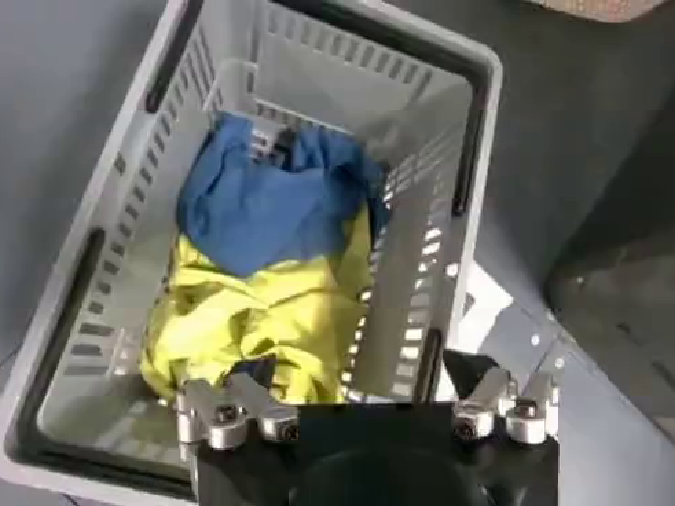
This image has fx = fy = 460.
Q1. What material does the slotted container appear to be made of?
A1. It appears to be made of plastic.

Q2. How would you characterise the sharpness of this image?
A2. The image is somewhat soft and lacks fine detail.

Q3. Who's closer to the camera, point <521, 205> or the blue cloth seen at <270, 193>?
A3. the blue cloth seen at <270, 193>

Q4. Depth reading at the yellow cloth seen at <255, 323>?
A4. around 44.9 centimetres

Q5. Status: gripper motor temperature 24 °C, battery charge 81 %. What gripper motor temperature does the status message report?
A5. The reported gripper motor temperature is 24 °C.

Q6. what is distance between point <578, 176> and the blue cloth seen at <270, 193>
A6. around 51.0 centimetres

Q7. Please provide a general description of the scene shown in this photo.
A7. A light grey basket with slotted sides holds a piece of blue fabric and a piece of yellow fabric. Parts of a gripper with metallic fittings are visible at the bottom edge of the photo. The basket rests on a grey surface, with a dark grey object to the right.

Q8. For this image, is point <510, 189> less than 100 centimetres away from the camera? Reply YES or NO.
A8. YES

